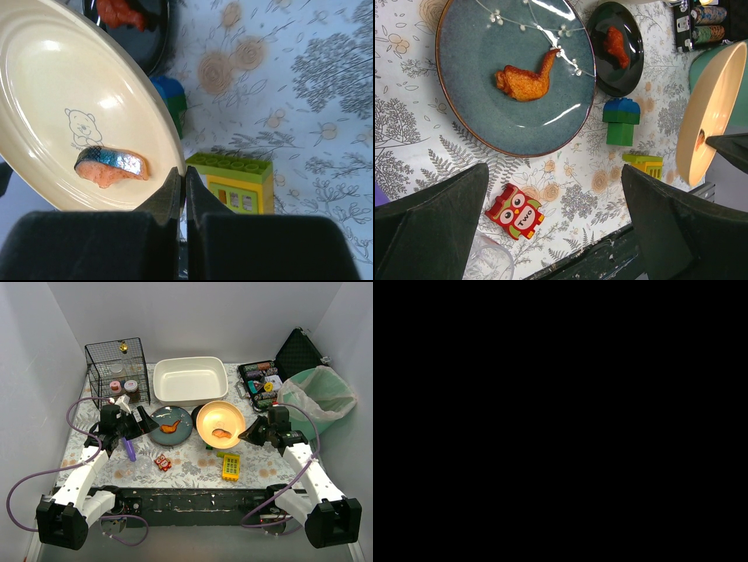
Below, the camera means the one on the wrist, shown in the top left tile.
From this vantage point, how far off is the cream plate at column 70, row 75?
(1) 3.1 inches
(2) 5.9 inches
(2) 5.9 inches
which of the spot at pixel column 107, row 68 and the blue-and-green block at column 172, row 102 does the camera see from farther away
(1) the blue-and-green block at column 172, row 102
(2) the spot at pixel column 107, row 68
(1) the blue-and-green block at column 172, row 102
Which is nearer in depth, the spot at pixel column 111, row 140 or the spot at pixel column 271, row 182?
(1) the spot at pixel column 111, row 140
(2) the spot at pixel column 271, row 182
(1) the spot at pixel column 111, row 140
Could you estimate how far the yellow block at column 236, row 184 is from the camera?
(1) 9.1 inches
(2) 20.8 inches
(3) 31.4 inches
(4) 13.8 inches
(1) 9.1 inches
